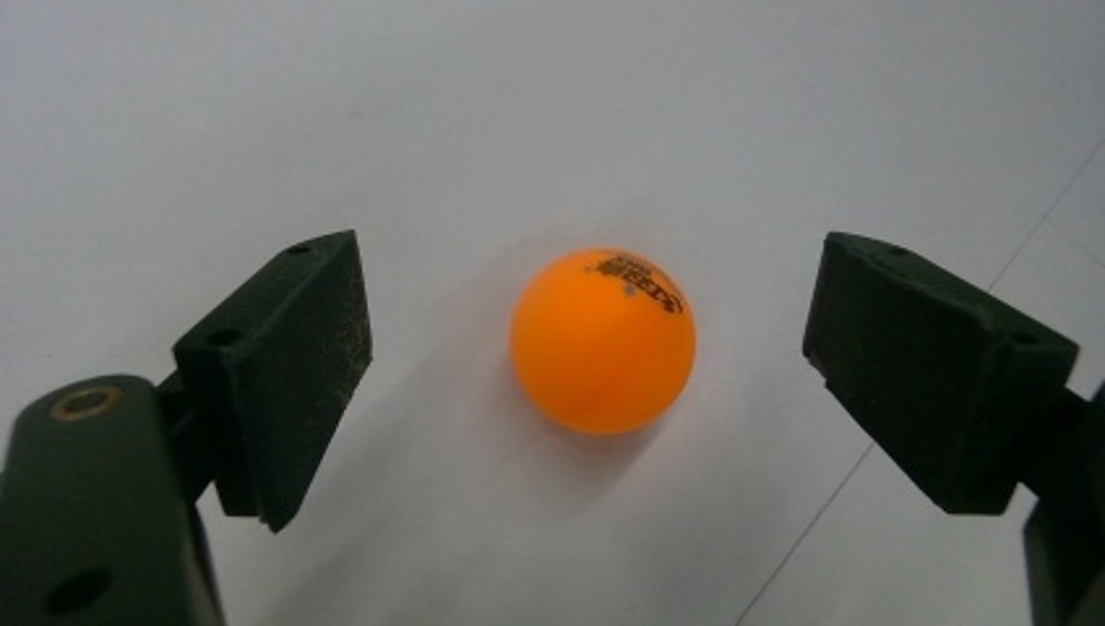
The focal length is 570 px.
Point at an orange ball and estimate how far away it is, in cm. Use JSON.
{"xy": [603, 342], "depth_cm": 10.8}
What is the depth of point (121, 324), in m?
0.130
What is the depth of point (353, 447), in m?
0.127
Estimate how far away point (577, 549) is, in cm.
12.6
